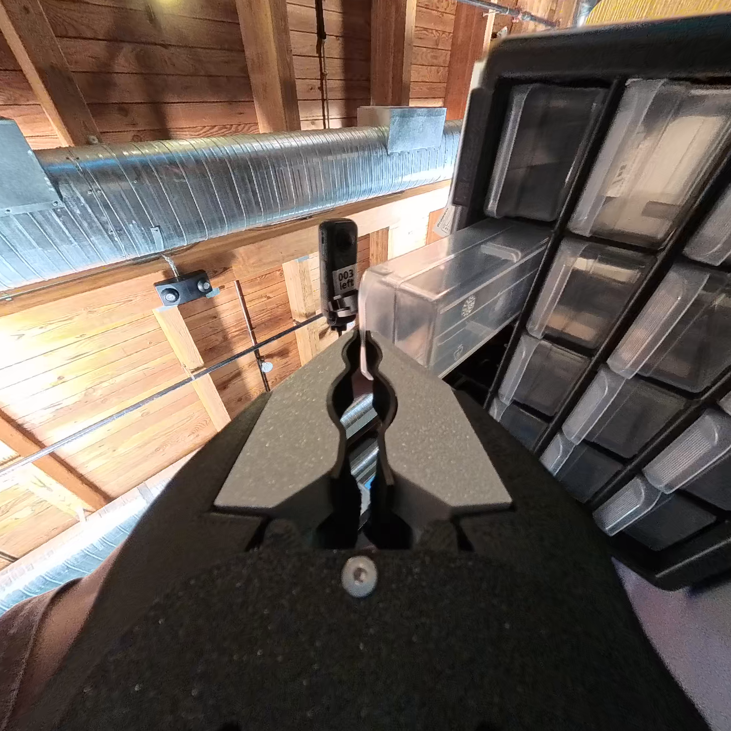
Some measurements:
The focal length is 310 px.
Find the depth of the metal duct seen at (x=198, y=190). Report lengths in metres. Looks like 1.56 m.
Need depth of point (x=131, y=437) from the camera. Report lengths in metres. Around 2.80 m.
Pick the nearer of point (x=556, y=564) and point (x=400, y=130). It looks like point (x=556, y=564) is nearer.
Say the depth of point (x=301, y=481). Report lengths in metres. Approximately 0.07 m.
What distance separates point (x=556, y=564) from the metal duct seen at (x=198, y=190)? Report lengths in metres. It's about 1.97 m.
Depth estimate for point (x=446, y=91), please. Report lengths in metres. Point (x=446, y=91) sits about 3.57 m away.
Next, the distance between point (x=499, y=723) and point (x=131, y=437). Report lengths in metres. Looks like 3.56 m.
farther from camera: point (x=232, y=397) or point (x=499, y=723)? That's point (x=232, y=397).
